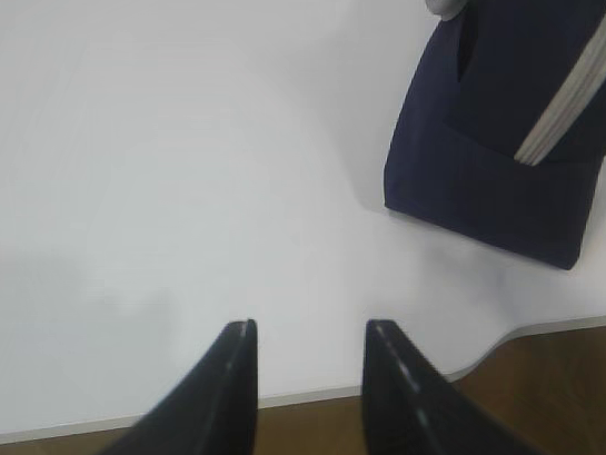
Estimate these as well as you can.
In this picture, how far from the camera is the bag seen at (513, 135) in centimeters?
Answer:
Roughly 29.6 cm from the viewpoint.
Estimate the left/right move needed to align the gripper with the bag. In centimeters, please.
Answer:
Around 11.1 cm right.
